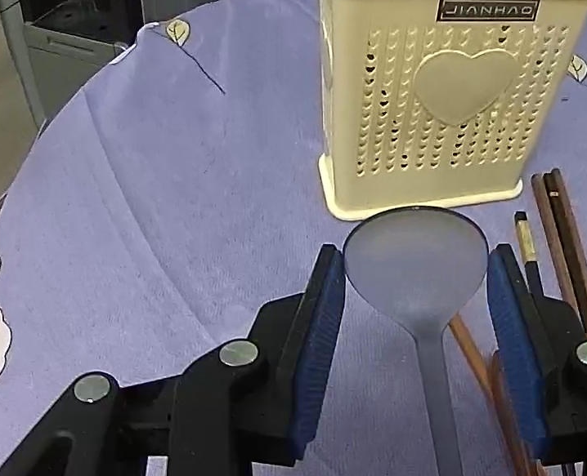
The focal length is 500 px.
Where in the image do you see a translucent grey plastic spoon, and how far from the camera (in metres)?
[417, 267], 0.128 metres

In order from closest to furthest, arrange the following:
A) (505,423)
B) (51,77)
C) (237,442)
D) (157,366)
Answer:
1. (237,442)
2. (505,423)
3. (157,366)
4. (51,77)

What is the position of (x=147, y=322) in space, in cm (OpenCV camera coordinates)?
(-8.1, 4.9, 26.9)

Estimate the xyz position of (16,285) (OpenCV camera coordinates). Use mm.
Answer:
(-176, 38, 283)

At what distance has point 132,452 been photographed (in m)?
0.08

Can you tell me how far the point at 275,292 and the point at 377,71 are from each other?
13.2cm

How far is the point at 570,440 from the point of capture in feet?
0.21

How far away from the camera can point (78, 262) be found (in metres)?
0.29

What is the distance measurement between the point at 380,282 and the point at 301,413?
5.9cm

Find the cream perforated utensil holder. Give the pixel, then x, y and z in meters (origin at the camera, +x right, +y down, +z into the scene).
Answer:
[452,91], at (0.080, -0.074, 0.238)

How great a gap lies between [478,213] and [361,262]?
0.20m

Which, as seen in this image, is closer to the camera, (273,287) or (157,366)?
(157,366)

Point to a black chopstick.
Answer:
(530,264)

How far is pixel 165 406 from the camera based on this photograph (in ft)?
0.27

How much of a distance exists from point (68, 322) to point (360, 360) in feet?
0.54

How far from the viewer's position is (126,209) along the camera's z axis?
0.32 m

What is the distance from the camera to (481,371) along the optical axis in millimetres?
238

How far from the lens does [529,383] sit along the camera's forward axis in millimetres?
75

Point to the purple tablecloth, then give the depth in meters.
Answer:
(168, 204), 0.322 meters

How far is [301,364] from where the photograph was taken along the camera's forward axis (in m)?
0.09

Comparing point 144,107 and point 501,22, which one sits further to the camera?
point 144,107
